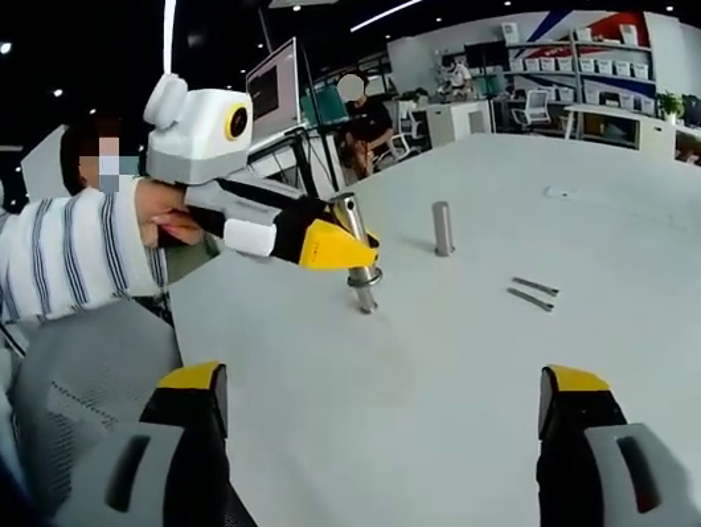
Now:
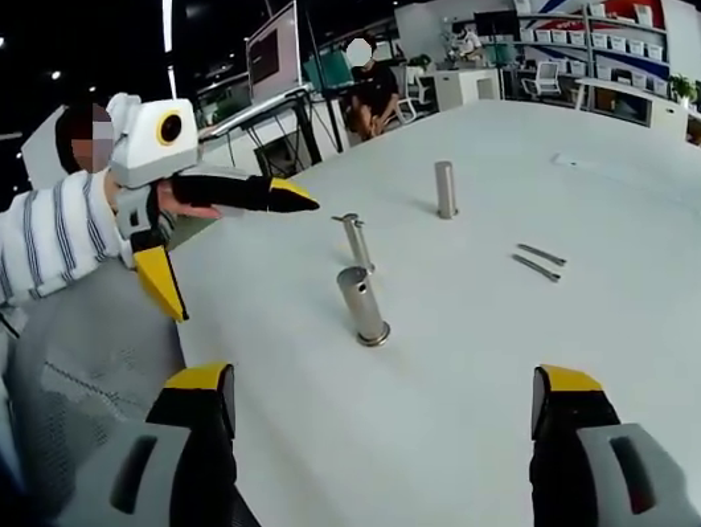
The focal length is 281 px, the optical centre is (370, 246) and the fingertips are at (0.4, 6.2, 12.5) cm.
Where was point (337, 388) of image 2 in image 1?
[342, 417]
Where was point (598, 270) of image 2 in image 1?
[590, 296]
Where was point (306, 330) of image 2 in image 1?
[310, 364]
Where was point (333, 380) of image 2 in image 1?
[338, 410]
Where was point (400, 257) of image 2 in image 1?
[400, 296]
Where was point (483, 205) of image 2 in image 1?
[479, 242]
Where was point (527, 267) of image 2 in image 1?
[522, 300]
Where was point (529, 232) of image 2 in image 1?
[523, 265]
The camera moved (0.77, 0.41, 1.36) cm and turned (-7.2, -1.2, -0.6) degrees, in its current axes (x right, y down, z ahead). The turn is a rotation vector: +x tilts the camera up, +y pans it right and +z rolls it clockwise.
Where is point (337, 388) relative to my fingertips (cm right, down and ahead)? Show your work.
In image 1: (342, 417)
Lens distortion: too large to triangulate
Depth by eye ≈ 17.8 cm
Right of the camera ≈ -2.3 cm
Down from the camera ≈ 9.9 cm
Offset = (right, down, depth) − fingertips = (-2.3, 9.9, 17.8) − (0.4, 6.2, 12.5) = (-2.7, 3.7, 5.3) cm
Is that point where the fingertips would close? no
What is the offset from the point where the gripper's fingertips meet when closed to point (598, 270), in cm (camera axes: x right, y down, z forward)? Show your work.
In image 1: (590, 296)
Lens distortion: too large to triangulate
Depth by eye ≈ 19.6 cm
Right of the camera ≈ 21.2 cm
Down from the camera ≈ 2.2 cm
Offset = (right, down, depth) − fingertips = (21.2, 2.2, 19.6) − (0.4, 6.2, 12.5) = (20.8, -4.0, 7.1) cm
Is that point where the fingertips would close? no
